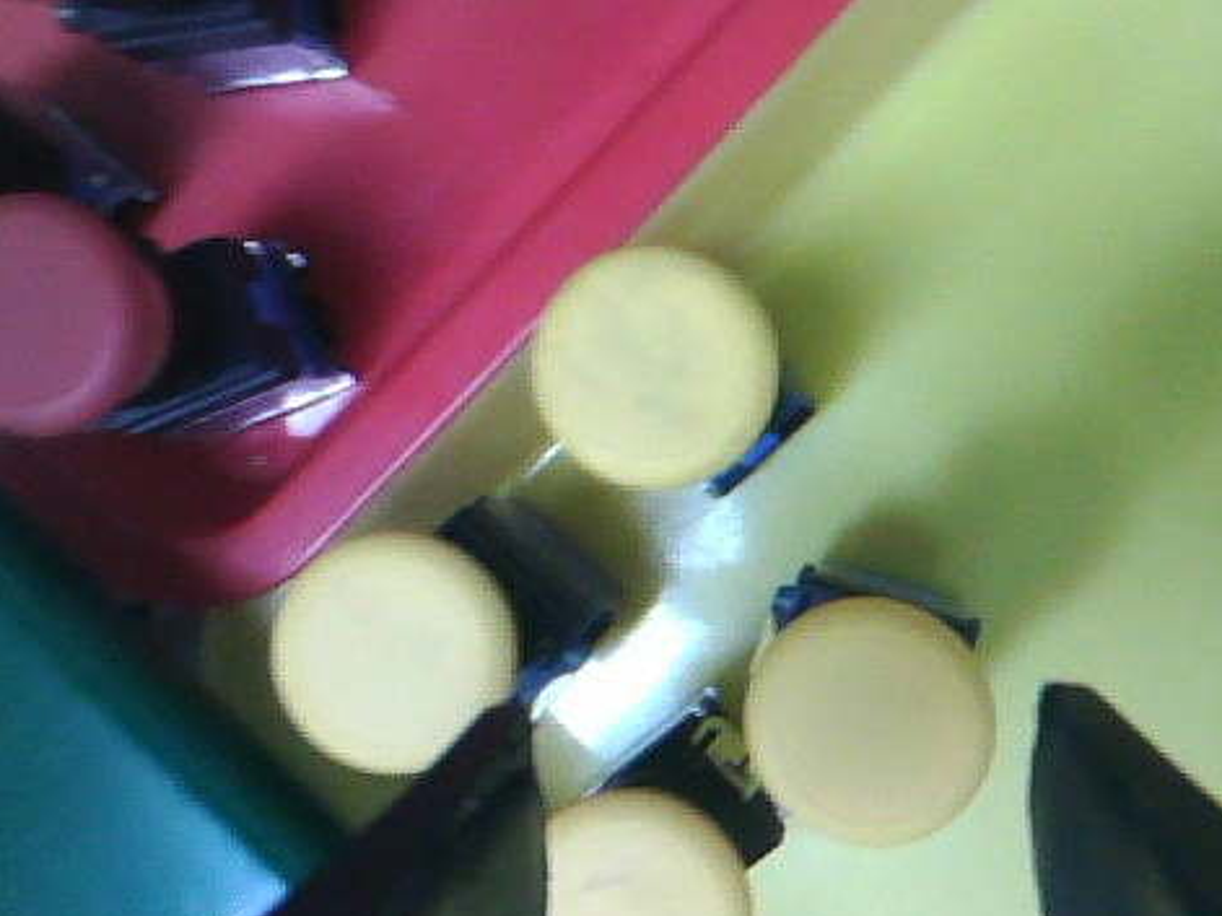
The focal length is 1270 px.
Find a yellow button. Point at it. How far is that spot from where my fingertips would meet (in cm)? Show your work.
Where the fingertips would meet: at (810, 795), depth ~ 11.7 cm
Yellow button: at (398, 624), depth ~ 19.9 cm
Forward = object depth - fingertip depth = 19.9 - 11.7 = 8.2 cm
Right of the fingertips ~ -6.2 cm
Down from the fingertips ~ -0.4 cm
Total distance = sqrt(forward**2 + right**2 + down**2) = sqrt(8.2**2 + (-6.2)**2 + (-0.4)**2) = 10.3 cm
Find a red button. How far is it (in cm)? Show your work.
Pixel: (63, 307)
Opposite edges: (63, 198), (63, 432)
Size in pixels = 432 - 198 = 234 px
Actual size ~ 3.6 cm
Distance from the camera = focal length * actual size / size in pixels = 1270 * 3.6 / 234 = 19.5 cm
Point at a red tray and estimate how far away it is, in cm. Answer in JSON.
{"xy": [569, 19], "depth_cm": 27.1}
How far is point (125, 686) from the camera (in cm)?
21.6
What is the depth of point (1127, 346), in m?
0.264
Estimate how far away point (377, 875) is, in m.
0.083
